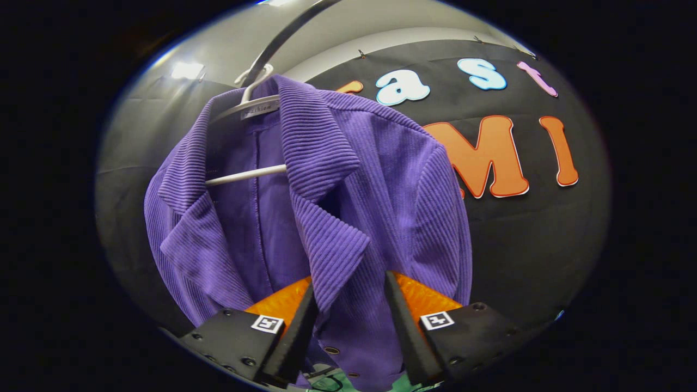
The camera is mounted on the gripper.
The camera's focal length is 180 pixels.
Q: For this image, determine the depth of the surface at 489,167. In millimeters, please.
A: Close to 422 millimeters.
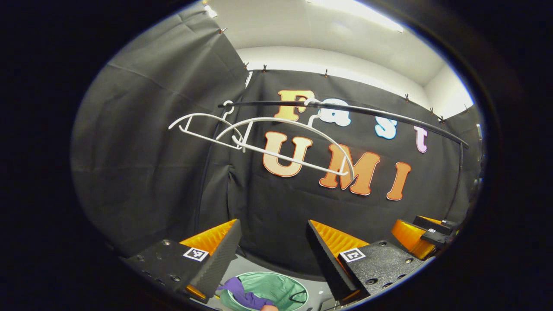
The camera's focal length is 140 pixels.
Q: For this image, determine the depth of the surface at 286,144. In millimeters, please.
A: Close to 871 millimeters.
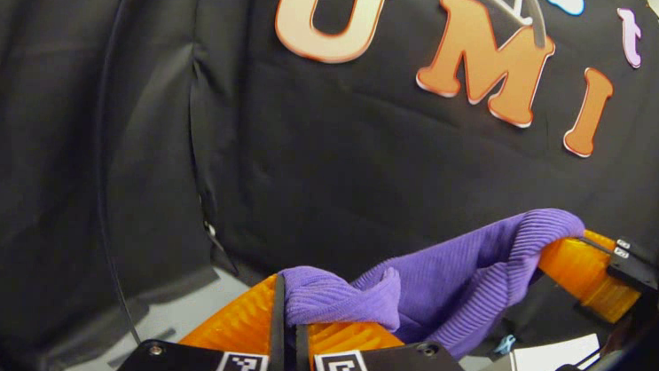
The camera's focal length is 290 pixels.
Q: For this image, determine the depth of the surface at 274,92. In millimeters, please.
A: Close to 675 millimeters.
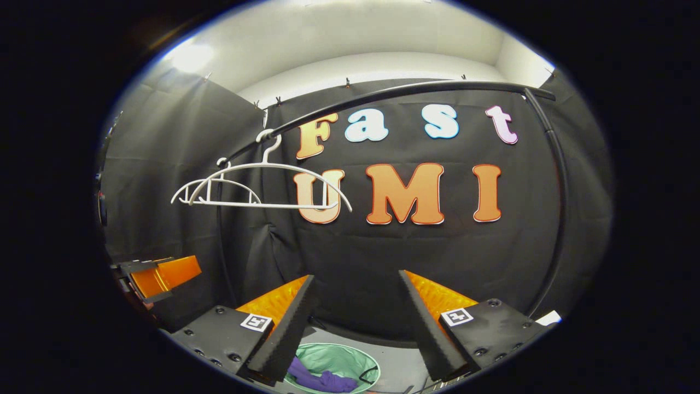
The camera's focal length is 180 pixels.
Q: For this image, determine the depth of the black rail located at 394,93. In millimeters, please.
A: Close to 214 millimeters.
